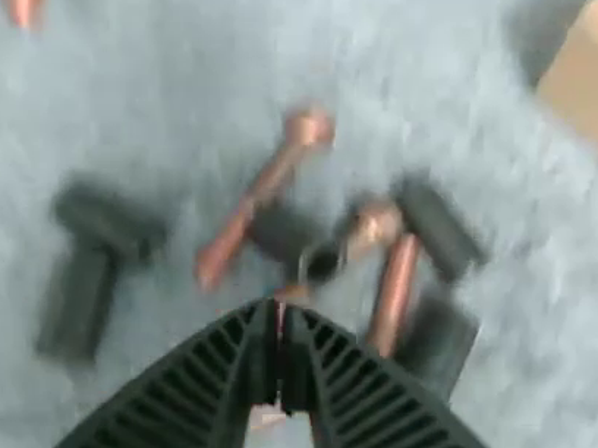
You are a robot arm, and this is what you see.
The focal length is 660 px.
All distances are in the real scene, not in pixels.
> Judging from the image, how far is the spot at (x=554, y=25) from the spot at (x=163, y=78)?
Around 16.2 centimetres.
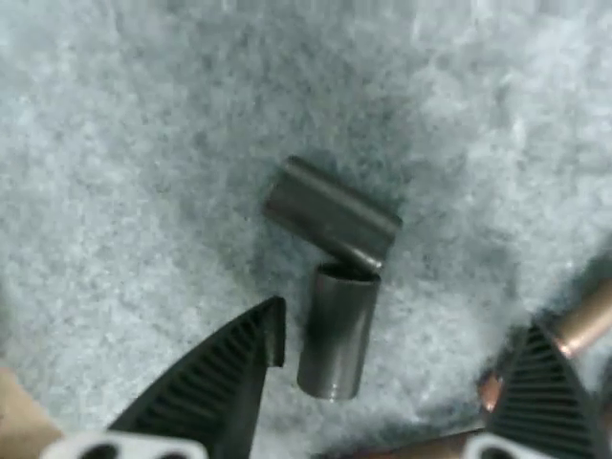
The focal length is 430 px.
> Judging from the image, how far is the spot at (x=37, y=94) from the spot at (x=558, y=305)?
Around 15.9 centimetres.
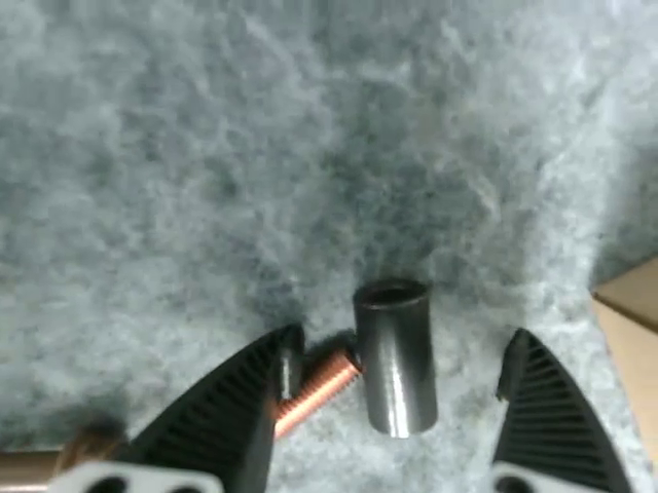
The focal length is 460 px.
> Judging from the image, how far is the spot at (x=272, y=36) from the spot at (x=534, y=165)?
Around 6.7 centimetres.
